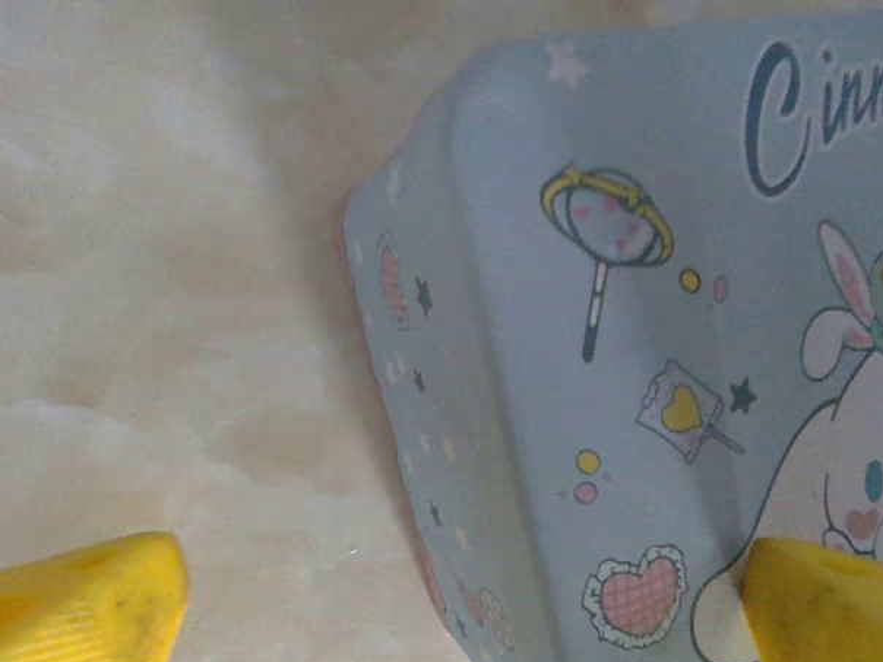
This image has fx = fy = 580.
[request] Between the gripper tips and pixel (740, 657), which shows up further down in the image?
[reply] Pixel (740, 657)
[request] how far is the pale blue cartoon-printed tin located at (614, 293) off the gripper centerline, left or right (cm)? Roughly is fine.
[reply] Right 2cm
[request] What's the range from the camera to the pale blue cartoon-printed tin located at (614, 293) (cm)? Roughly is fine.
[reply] 8cm
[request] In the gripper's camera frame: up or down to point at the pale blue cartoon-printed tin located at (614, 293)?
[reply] Up
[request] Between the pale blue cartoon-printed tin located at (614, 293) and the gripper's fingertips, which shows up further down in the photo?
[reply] The gripper's fingertips
